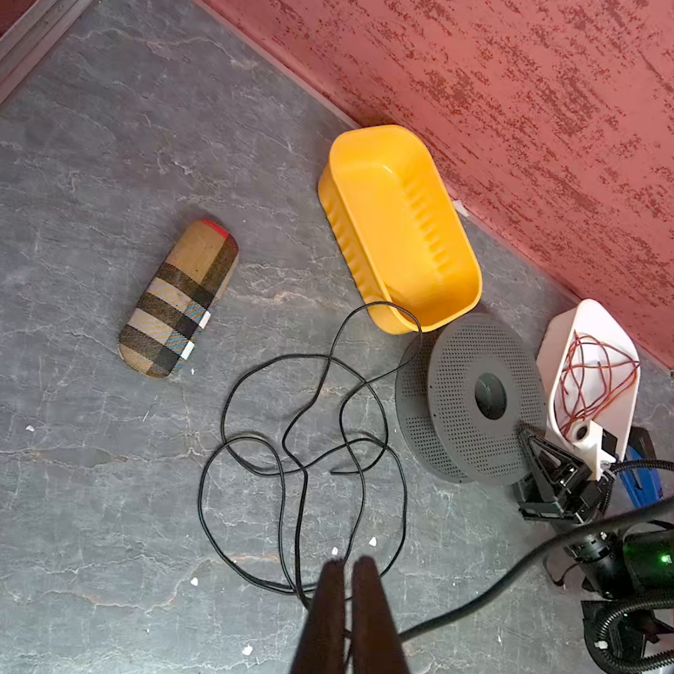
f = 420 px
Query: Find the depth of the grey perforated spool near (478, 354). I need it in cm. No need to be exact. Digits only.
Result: 52
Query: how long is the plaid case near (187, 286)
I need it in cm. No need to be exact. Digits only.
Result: 16
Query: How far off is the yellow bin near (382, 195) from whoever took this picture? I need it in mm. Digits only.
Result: 590
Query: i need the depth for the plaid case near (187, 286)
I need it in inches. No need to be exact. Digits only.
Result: 16
